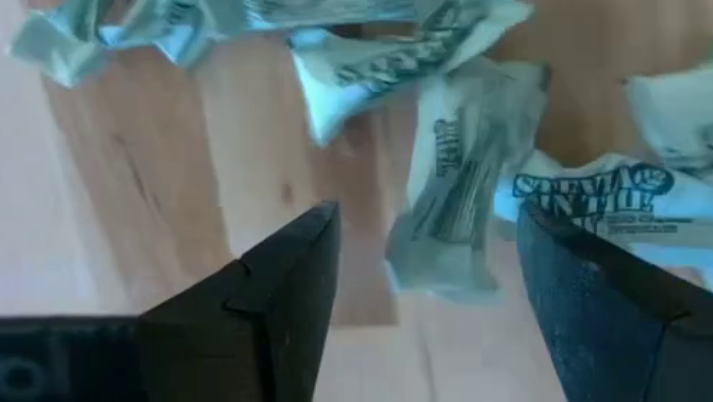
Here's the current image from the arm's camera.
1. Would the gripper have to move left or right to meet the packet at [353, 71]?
left
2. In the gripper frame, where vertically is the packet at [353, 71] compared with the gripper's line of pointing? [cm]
up 3.5 centimeters
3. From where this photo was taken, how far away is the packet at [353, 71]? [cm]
10.8 centimeters
